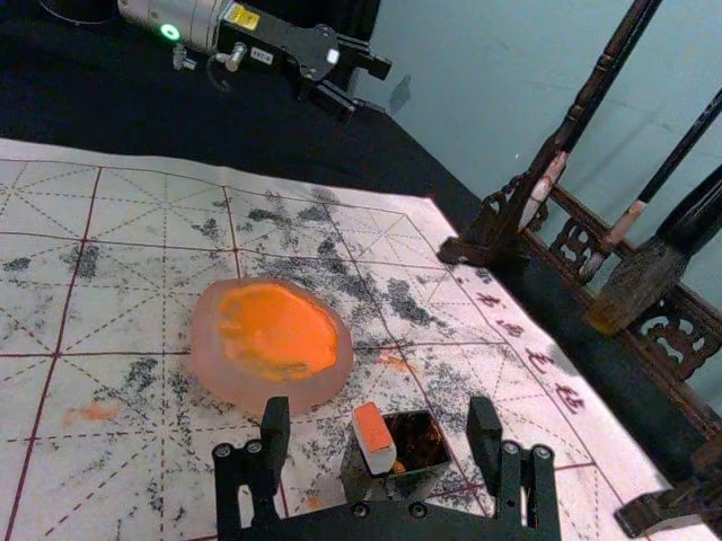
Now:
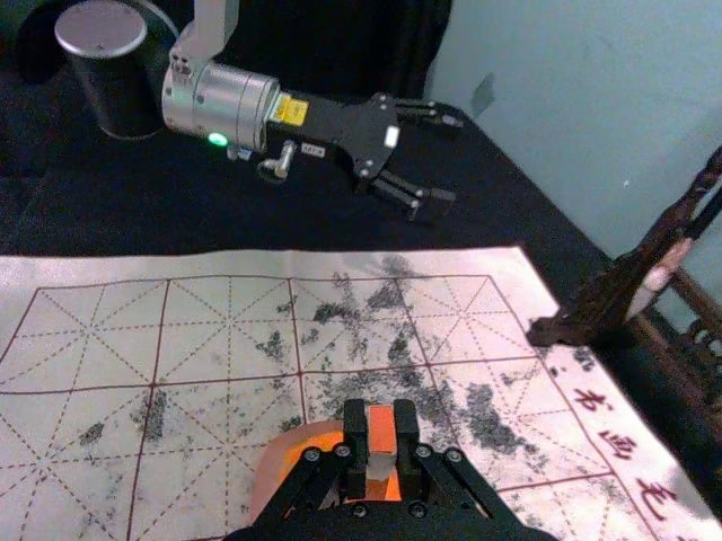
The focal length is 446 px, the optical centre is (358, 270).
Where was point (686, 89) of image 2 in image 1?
[561, 78]
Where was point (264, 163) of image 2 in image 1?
[215, 57]
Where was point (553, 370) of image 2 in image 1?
[459, 279]
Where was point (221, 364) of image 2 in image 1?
[157, 234]
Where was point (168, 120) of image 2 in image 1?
[122, 2]
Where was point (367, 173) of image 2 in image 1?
[311, 77]
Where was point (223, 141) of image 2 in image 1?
[175, 34]
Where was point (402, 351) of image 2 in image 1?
[330, 249]
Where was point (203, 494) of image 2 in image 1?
[139, 321]
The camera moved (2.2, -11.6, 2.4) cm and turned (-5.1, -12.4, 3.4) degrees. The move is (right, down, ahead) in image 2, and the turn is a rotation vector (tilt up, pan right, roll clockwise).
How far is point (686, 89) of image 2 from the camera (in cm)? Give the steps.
Match in image 1: (561, 78)
Lens distortion: small
Corrected for the turn = (561, 78) rotated by (5.1, 12.4, -3.4) degrees = (691, -20)
Shift in y = -20 - 89 = -109 px
Pixels from centre = -20 - 270 = -290 px
Depth = (focal length * move down - pixels from centre * move ahead) / shift = (446 * (-11.6) - (-290) * 2.4) / (-109) = (-5173.6 - (-696)) / (-109) = -4477.6 / (-109) = 41.1 cm
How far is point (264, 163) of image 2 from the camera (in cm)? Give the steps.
Match in image 1: (215, 57)
Lens distortion: small
Corrected for the turn = (215, 57) rotated by (5.1, 12.4, -3.4) degrees = (299, 24)
Shift in y = 24 - 163 = -139 px
Pixels from centre = 24 - 270 = -246 px
Depth = (focal length * move down - pixels from centre * move ahead) / shift = (446 * (-11.6) - (-246) * 2.4) / (-139) = (-5173.6 - (-590.4)) / (-139) = -4583.2 / (-139) = 33.0 cm
